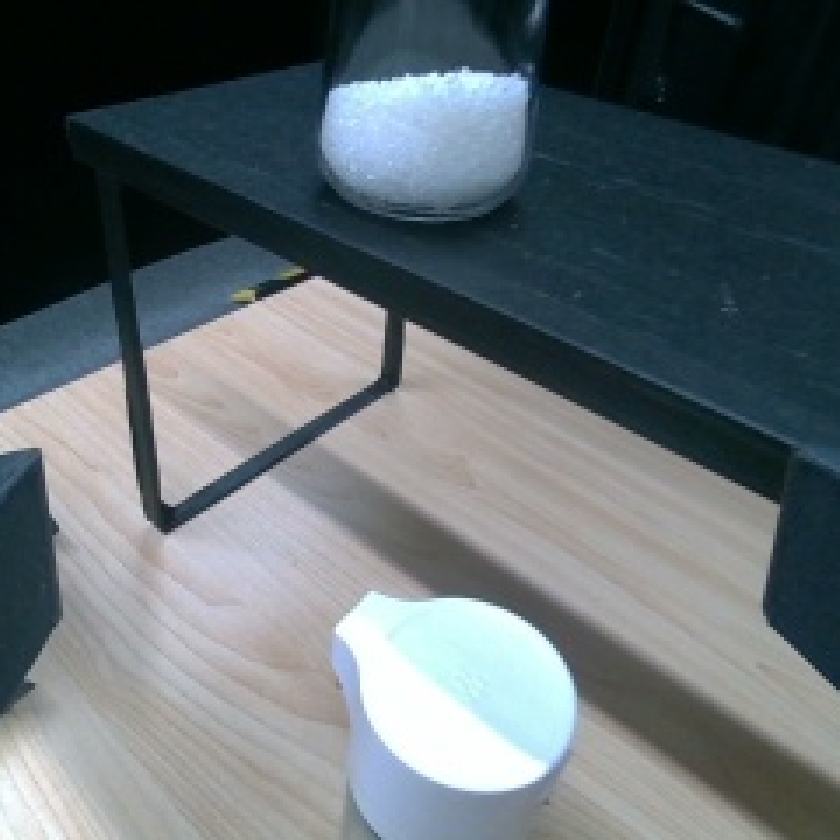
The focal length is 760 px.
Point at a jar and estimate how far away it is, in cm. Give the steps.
Location: (428, 61)
Endpoints: (323, 110), (533, 110)
Apparent size = 533 - 323 = 210 px
Physical size: about 6.2 cm
Distance from the camera = focal length * physical size / apparent size = 760 * 6.2 / 210 = 22.4 cm
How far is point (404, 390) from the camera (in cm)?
52.8
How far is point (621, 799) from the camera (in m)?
0.307
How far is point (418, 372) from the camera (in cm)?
54.4
